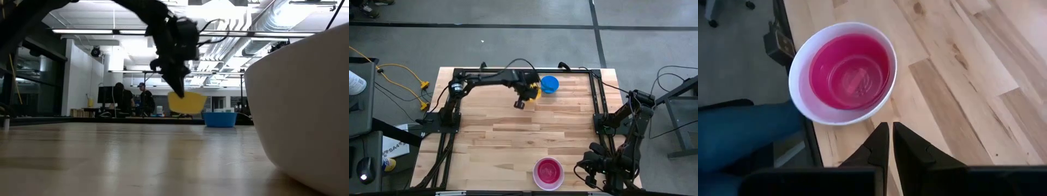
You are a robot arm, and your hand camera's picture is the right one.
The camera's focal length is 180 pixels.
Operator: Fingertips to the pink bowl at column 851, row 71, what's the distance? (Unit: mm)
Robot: The pink bowl at column 851, row 71 is 211 mm away.
